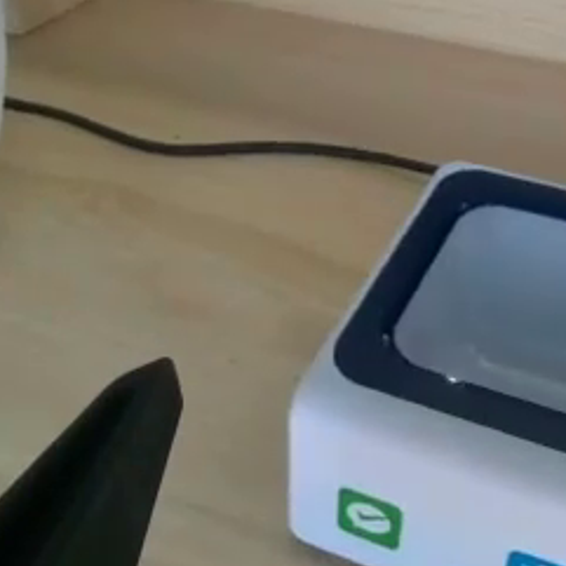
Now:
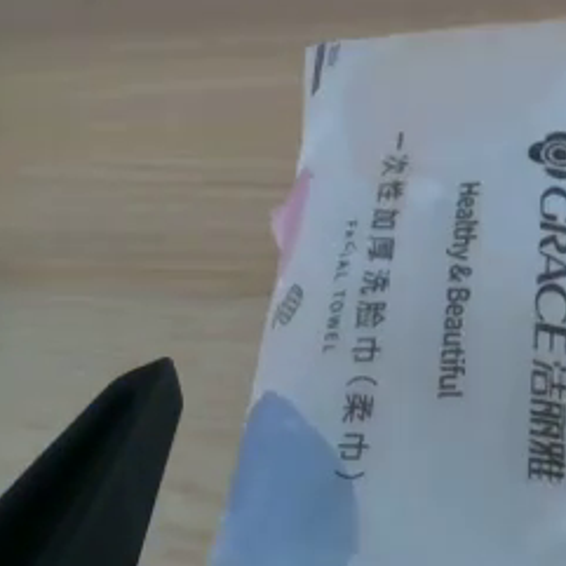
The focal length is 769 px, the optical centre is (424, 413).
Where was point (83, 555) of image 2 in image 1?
on the gripper
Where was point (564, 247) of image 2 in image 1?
out of view
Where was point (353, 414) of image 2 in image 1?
out of view
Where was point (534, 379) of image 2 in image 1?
out of view
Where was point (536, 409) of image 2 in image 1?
out of view
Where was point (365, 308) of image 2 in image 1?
out of view
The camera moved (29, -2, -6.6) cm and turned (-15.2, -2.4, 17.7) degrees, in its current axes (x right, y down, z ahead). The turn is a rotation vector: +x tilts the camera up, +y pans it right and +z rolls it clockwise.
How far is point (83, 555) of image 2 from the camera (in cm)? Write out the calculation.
Same point in image 1: it moves with the camera, so can't triangulate
Depth by eye ≈ 8.5 cm
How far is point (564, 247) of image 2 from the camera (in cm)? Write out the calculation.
Same point in image 1: out of view, so can't triangulate
Depth by eye ≈ 15.8 cm
